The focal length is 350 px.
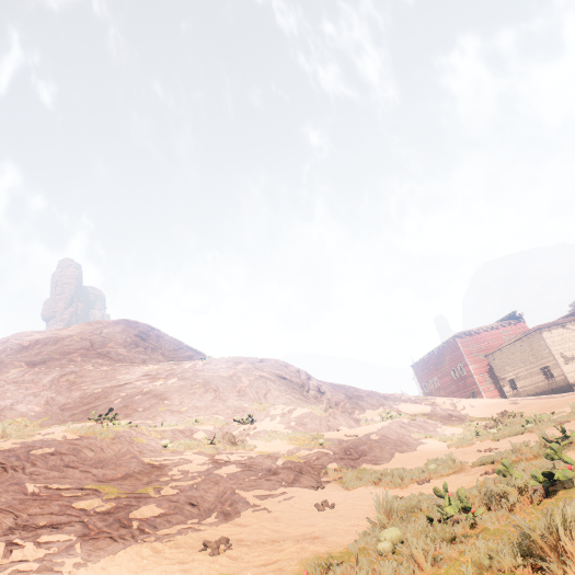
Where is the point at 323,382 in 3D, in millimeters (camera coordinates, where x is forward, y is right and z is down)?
(33493, 3541, 9352)

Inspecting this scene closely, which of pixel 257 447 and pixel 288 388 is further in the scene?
pixel 288 388

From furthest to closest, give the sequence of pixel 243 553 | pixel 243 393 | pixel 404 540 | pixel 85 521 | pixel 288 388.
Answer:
pixel 288 388, pixel 243 393, pixel 85 521, pixel 243 553, pixel 404 540

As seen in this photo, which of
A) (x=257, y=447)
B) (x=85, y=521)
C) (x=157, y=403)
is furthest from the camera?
(x=157, y=403)

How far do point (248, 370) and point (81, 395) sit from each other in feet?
32.9

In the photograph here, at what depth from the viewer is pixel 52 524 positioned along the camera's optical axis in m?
6.06

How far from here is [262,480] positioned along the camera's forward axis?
9311 mm

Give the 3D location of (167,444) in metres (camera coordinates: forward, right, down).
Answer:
(11.46, -3.92, 5.18)

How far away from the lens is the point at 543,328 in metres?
38.3

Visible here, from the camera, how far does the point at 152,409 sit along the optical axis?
1790 cm

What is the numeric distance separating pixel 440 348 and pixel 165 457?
51560 mm

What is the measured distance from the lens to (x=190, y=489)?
8.21 meters

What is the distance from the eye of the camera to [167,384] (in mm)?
21549

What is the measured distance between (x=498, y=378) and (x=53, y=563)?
171ft

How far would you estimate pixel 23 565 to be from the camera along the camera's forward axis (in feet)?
16.4

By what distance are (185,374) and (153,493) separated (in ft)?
54.7

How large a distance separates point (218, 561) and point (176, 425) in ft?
34.8

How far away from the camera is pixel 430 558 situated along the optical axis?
3.17 metres

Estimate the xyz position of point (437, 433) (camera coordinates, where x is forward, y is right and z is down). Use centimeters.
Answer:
(1670, 734, 718)

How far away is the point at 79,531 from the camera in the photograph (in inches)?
236

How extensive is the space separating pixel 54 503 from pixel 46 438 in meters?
3.30

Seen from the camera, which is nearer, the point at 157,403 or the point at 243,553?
the point at 243,553

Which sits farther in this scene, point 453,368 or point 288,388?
point 453,368
